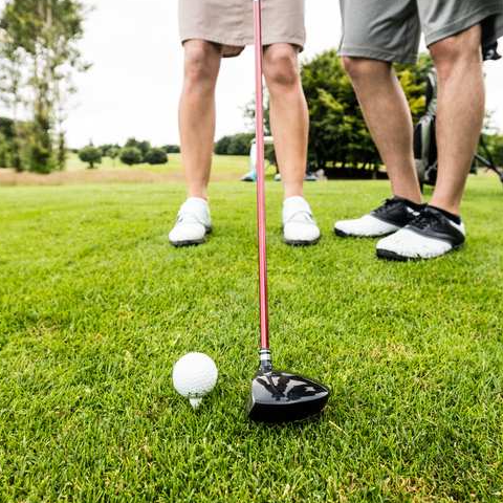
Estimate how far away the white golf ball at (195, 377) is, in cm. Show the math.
Opposite edges: (211, 357), (178, 393)
Actual span ~ 9.2 cm
Apparent span = sqrt((211 - 178)**2 + (393 - 357)**2) = 49 px
Focal length ~ 440 px
Distance = focal length * actual span / apparent span = 440 * 9.2 / 49 = 82.6 cm
